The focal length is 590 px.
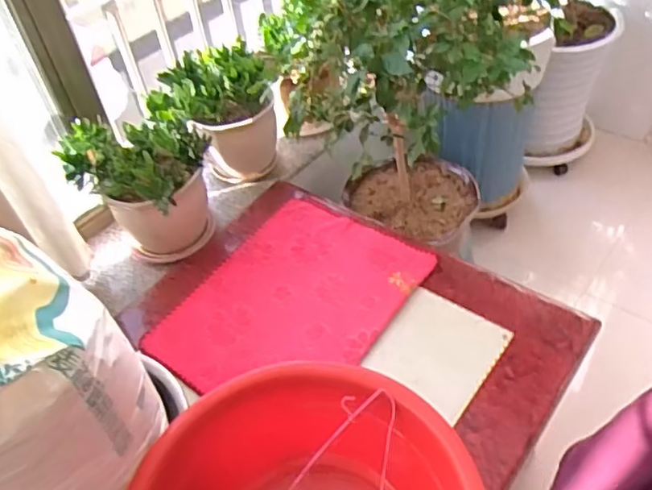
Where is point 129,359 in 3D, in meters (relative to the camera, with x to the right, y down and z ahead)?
(-0.244, 0.142, 0.738)

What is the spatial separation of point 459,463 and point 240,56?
93.0 centimetres

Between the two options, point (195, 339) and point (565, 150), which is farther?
point (565, 150)

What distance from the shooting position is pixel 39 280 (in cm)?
66.8

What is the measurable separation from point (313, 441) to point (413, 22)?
2.318ft

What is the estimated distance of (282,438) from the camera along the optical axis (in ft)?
2.92

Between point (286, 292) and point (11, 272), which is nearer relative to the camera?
point (11, 272)

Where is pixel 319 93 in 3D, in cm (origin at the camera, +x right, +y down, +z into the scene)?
(-1.3, -29.7, 116.4)

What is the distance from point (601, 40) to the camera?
1.75 meters

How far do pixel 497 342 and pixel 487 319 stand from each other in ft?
0.16

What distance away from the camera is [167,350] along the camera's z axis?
3.457 feet

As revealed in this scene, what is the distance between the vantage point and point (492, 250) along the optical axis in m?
1.82

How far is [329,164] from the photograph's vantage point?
60.72 inches

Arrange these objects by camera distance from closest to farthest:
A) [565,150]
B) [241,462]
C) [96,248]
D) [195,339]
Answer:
[241,462]
[195,339]
[96,248]
[565,150]

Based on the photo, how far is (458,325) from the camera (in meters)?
1.07

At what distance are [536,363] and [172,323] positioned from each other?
649 mm

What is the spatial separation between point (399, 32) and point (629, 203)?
148.0cm

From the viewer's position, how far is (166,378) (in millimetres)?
907

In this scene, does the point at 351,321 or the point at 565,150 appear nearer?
the point at 351,321

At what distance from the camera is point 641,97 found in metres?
1.93

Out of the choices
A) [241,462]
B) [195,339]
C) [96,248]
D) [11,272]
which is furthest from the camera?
[96,248]

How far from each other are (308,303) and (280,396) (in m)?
0.28

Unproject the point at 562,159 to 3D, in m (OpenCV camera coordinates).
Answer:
(0.799, -0.287, 2.012)
